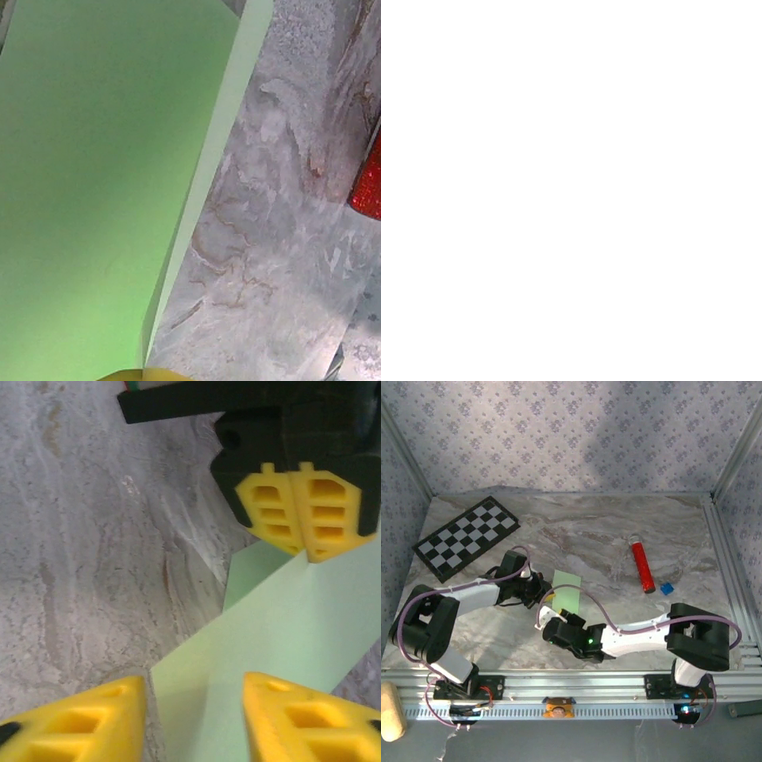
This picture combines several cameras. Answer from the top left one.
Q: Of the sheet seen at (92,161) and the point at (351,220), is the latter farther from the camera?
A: yes
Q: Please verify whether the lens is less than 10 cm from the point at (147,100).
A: no
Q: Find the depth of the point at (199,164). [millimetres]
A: Roughly 171 mm.
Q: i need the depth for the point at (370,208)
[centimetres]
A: Estimated at 35.0 cm.
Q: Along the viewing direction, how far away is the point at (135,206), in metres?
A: About 0.147 m from the camera.
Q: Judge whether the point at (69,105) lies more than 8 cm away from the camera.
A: yes
